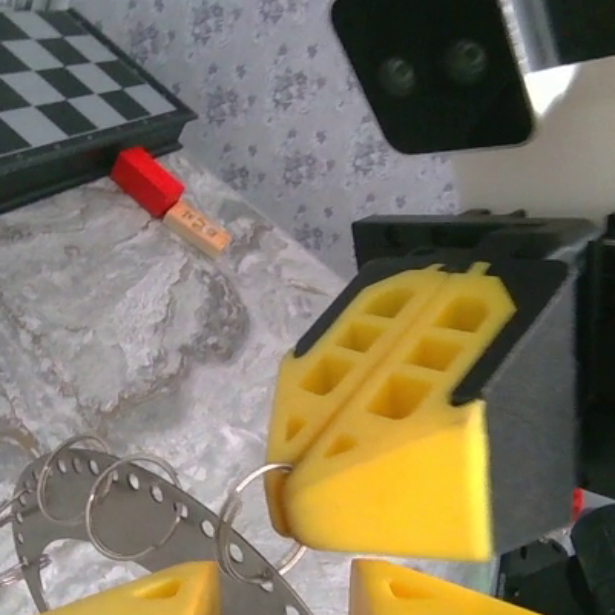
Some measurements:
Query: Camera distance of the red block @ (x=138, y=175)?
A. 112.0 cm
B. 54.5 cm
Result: B.
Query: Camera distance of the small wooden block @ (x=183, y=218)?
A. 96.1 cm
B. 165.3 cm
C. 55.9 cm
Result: C.
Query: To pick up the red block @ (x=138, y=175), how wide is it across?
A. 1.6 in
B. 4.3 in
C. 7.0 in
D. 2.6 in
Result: A.
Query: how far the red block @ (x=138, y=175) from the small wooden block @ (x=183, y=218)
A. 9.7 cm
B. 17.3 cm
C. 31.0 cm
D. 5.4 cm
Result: D.
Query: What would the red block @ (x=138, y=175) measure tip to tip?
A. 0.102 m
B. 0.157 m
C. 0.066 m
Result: C.
